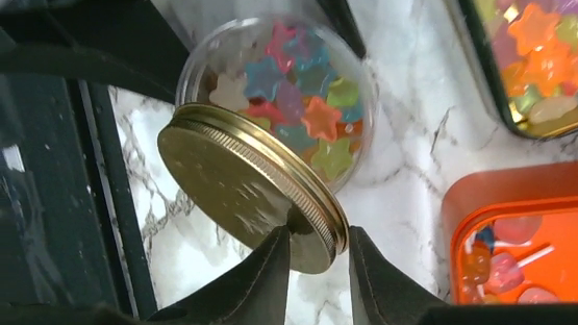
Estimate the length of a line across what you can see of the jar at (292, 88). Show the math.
Physical size ≈ 8.3 cm
Opposite edges: (204, 40), (371, 132)
Apparent size = √((371 - 204)² + (132 - 40)²) = 191 px
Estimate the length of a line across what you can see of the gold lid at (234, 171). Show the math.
Physical size ≈ 7.7 cm
Opposite edges: (171, 121), (337, 253)
Apparent size = √((337 - 171)² + (253 - 121)²) = 212 px
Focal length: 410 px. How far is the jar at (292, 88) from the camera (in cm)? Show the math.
Distance from the camera = focal length × physical size / apparent size = 410 × 8.3 / 191 = 17.8 cm
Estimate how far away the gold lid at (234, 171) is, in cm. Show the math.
Distance from the camera = focal length × physical size / apparent size = 410 × 7.7 / 212 = 14.9 cm
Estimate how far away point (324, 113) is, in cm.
18.8
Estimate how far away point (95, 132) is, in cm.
25.9
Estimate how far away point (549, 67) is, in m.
0.19
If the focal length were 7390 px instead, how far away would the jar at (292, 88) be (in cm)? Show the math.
Distance from the camera = focal length × physical size / apparent size = 7390 × 8.3 / 191 = 321.1 cm
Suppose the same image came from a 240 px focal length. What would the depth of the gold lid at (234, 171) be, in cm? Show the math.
Distance from the camera = focal length × physical size / apparent size = 240 × 7.7 / 212 = 8.7 cm
